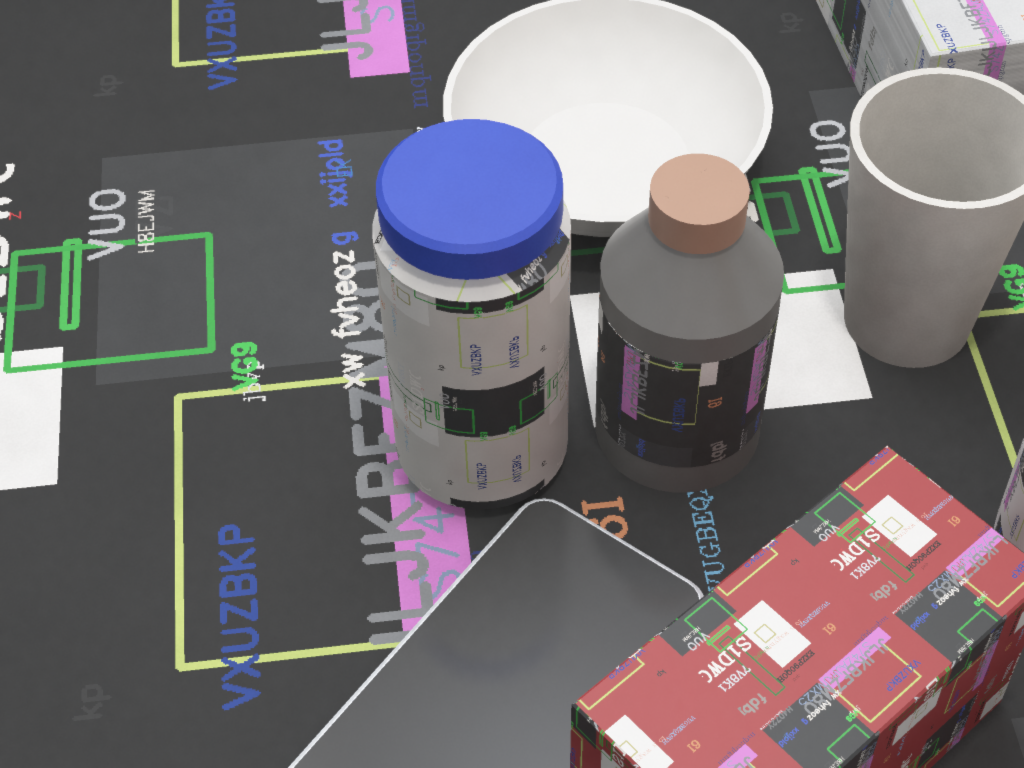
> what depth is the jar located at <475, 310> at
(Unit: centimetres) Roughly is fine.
about 53cm
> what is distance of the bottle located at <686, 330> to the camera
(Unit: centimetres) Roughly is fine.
about 56cm
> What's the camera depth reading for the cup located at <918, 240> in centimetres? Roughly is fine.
about 59cm
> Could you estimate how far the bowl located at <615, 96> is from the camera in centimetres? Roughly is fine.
about 74cm
